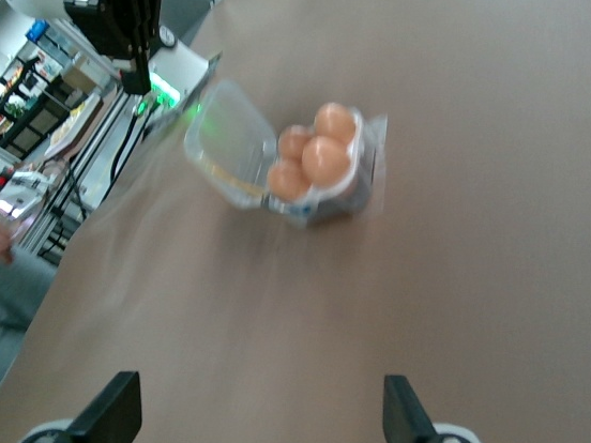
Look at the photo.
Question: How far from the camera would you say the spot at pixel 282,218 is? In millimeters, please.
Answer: 445 mm

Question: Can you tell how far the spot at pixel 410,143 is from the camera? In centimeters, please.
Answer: 38.3 cm

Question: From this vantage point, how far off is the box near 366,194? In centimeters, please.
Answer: 37.4 cm

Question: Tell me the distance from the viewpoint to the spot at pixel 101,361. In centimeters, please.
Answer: 52.2 cm

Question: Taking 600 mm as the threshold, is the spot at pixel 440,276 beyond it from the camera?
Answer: no

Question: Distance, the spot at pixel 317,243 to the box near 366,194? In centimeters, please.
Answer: 6.4 cm

